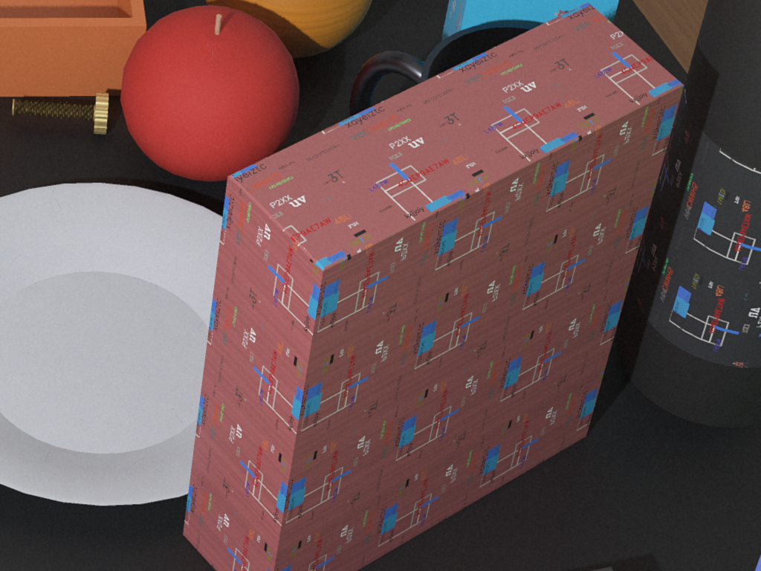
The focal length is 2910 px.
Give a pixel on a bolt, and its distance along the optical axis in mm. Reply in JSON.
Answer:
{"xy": [68, 111], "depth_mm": 1343}

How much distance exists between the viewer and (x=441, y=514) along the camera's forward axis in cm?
121.7

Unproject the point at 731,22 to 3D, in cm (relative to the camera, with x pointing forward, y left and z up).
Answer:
(113.5, -13.7, 10.2)

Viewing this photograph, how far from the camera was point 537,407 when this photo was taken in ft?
3.971

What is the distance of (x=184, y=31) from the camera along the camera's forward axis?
129.8 cm

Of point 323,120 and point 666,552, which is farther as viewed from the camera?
point 323,120

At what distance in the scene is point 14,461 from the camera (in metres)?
1.197

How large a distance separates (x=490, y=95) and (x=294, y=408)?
5.44 inches

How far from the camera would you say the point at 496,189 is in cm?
106.4

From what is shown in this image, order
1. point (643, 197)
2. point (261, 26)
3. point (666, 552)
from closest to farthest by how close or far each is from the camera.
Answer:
point (643, 197) < point (666, 552) < point (261, 26)

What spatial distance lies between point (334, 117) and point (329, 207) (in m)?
0.342

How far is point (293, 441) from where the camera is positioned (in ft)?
3.573

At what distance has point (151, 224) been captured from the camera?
4.255 feet

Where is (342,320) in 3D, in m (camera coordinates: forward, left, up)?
(1.053, 0.014, -0.013)

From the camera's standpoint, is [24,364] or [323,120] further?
[323,120]

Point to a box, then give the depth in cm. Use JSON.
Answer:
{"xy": [423, 298], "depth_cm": 108.2}

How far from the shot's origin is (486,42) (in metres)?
1.275

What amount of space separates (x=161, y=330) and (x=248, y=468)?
0.513ft

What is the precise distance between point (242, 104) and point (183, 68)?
0.031 meters
